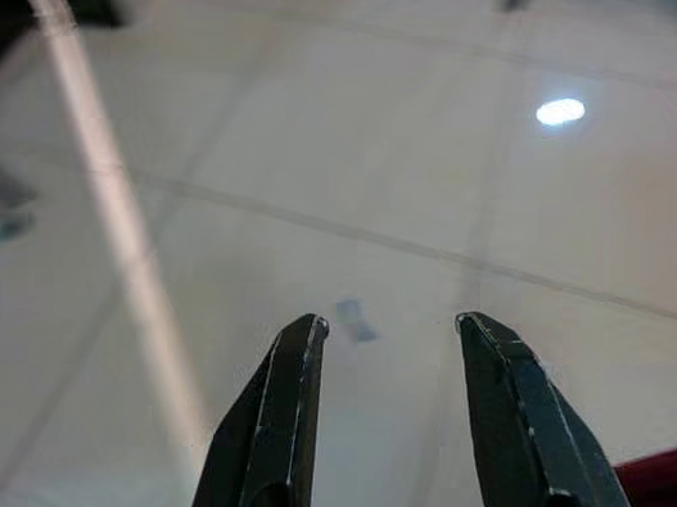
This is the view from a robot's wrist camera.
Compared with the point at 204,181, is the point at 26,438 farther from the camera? no
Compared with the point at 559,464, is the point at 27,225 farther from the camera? yes
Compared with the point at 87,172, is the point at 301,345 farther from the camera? no
